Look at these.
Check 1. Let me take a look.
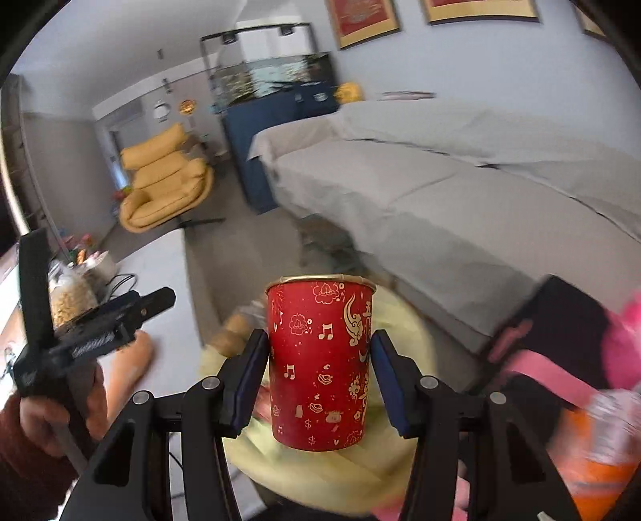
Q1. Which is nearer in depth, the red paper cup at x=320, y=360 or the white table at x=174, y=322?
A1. the red paper cup

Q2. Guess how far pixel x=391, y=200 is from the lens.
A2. about 702 mm

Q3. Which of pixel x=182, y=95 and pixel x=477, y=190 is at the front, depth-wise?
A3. pixel x=477, y=190

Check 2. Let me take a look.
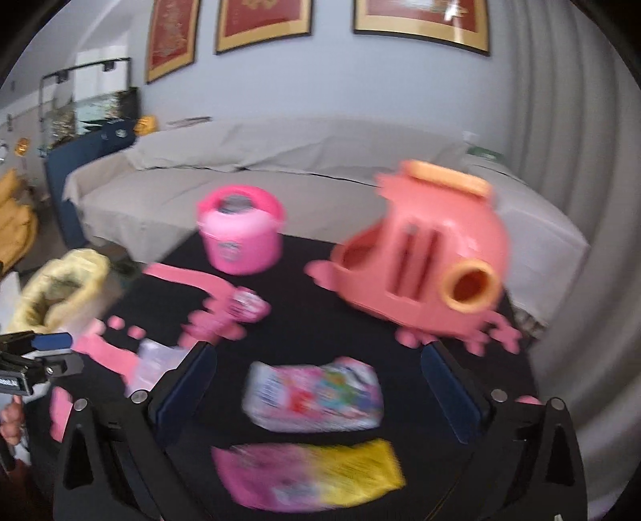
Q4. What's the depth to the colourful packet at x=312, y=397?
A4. about 198 mm

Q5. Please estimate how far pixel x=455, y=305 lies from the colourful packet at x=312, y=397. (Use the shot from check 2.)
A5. about 158 mm

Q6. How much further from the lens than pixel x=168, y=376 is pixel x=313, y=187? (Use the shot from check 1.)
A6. about 726 mm

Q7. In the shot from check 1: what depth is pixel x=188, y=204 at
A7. about 1458 mm

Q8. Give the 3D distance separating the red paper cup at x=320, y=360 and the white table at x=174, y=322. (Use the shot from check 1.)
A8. about 508 mm

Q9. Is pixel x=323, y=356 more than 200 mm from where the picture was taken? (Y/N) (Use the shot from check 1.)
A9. N

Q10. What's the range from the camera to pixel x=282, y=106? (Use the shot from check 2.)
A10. about 1149 mm

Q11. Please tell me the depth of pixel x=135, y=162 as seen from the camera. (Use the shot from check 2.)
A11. about 1375 mm

